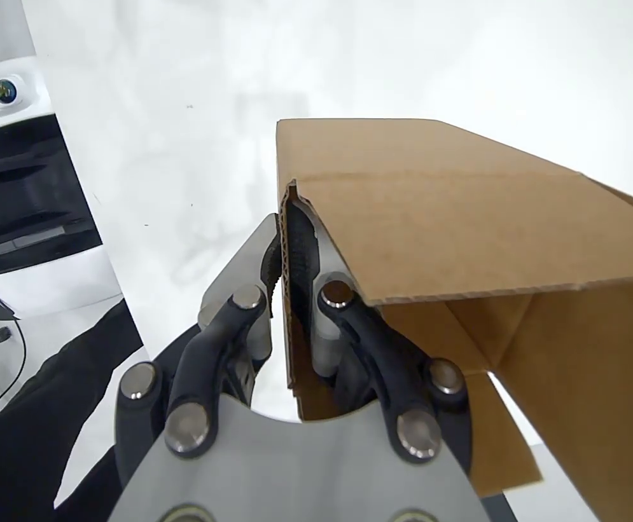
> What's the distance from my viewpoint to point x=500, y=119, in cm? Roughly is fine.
28 centimetres
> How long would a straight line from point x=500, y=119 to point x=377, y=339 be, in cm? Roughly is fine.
30 centimetres
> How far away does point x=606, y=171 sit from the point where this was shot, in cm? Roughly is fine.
30 centimetres
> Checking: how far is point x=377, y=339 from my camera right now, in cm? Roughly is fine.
8 centimetres
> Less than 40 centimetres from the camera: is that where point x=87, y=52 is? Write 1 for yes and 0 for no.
1
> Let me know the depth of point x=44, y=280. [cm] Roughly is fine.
70 centimetres
